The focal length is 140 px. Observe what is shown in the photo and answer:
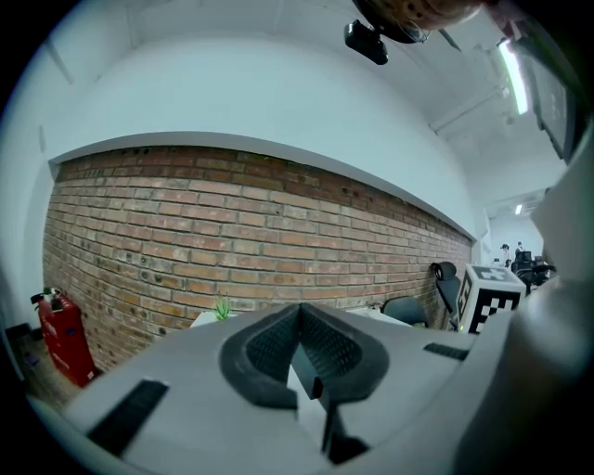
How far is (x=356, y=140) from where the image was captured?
607 millimetres

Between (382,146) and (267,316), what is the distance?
0.99 meters

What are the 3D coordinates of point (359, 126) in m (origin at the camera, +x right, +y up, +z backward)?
(0.352, 0.625, -0.636)

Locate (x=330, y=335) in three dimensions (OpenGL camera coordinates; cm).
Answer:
(2.0, -5.9, -7.2)

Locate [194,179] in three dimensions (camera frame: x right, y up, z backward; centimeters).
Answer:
(-44.6, 24.7, -50.1)

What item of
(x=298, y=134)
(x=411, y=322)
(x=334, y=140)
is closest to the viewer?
(x=298, y=134)

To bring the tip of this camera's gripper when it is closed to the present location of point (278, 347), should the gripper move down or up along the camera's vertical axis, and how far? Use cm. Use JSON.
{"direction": "down", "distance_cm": 2.0}

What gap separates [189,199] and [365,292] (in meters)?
0.95

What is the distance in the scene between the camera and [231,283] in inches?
19.89

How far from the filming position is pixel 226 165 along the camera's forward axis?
21.54 inches

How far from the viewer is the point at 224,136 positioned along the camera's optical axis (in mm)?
435

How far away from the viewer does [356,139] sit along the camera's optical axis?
609mm

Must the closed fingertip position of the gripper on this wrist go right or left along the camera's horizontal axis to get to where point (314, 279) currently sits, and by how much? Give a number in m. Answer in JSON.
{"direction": "right", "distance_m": 0.066}

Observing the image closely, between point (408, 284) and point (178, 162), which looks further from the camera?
point (408, 284)

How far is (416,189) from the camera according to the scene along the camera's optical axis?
73.5cm

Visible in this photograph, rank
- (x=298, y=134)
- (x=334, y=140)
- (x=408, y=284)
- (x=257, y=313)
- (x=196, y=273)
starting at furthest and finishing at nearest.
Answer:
1. (x=408, y=284)
2. (x=334, y=140)
3. (x=298, y=134)
4. (x=196, y=273)
5. (x=257, y=313)

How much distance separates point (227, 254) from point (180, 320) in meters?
0.35

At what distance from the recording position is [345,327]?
7.0cm

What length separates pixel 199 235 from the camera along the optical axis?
0.49 metres

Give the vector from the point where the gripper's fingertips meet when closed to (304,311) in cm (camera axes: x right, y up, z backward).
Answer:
(-0.3, -0.3, 1.2)

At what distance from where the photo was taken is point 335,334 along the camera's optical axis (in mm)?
69

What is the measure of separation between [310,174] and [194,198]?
541 millimetres

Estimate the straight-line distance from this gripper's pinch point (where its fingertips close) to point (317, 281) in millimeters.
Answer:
529

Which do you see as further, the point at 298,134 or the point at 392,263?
the point at 392,263

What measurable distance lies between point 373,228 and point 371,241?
0.08 metres

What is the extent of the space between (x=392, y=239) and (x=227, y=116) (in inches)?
42.28

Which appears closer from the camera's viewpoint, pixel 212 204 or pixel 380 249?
pixel 212 204
